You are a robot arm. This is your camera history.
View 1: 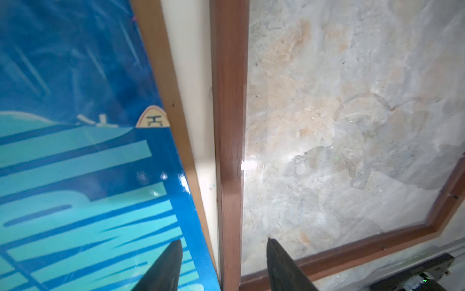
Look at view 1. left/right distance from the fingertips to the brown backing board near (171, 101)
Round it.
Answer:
It's 3cm left.
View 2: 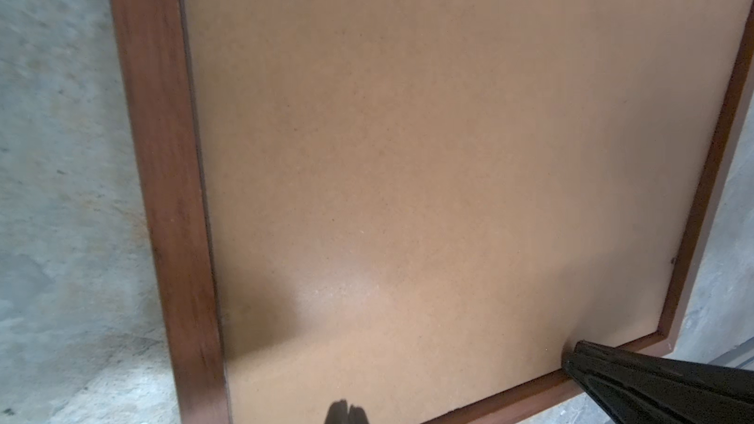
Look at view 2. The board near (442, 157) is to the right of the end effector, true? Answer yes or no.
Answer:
Yes
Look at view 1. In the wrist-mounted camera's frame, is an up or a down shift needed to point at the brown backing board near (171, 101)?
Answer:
Shift up, then it points at the brown backing board near (171, 101).
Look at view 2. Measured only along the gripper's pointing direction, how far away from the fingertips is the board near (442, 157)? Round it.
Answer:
About 6cm, forward only.
